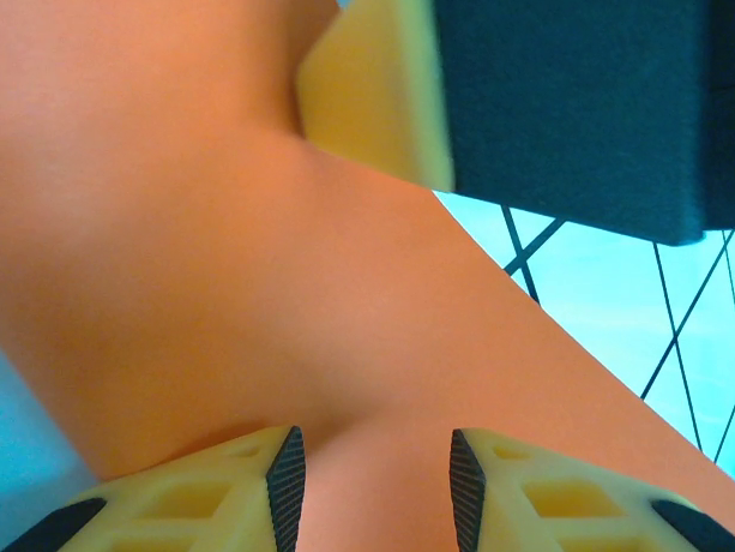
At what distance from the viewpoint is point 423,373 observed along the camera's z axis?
0.121 m

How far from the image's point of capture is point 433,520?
0.401ft

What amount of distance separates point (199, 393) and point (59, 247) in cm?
3.3

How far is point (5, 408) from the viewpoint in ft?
0.224

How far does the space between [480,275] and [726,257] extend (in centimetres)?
25.0

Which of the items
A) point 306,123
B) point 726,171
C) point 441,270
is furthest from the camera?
point 441,270

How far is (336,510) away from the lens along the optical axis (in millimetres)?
105

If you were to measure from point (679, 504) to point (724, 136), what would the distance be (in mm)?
49

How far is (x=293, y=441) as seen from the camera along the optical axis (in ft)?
0.283

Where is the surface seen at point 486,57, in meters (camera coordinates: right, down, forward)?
(0.015, -0.029, 0.061)

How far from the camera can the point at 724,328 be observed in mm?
291

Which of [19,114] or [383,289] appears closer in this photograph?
[19,114]

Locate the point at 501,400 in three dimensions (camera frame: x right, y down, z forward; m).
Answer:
(0.040, 0.037, 0.140)

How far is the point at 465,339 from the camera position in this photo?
0.429 ft

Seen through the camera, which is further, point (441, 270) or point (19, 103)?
point (441, 270)

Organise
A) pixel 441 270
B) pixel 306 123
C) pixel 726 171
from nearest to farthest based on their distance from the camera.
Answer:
pixel 726 171, pixel 306 123, pixel 441 270

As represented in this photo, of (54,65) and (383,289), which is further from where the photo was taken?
(383,289)

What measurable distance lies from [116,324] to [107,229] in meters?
0.016

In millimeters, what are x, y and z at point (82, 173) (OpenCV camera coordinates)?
(-45, -16, 75)

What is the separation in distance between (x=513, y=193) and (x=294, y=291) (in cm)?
4.9

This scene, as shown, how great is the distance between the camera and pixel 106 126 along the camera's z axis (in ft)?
0.253

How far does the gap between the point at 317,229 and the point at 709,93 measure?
0.070 metres

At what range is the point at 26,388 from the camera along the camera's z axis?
0.229ft
